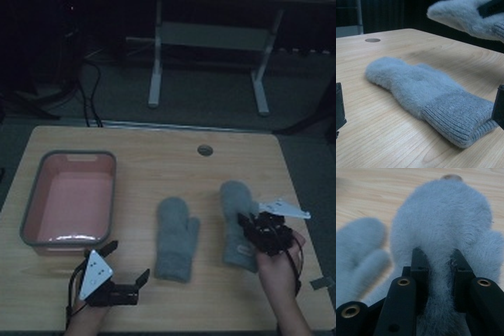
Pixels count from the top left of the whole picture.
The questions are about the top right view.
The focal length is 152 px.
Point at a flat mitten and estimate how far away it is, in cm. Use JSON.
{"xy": [430, 97], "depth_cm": 19.0}
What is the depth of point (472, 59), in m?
0.393
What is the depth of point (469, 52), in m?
0.432
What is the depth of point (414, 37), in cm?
55.2
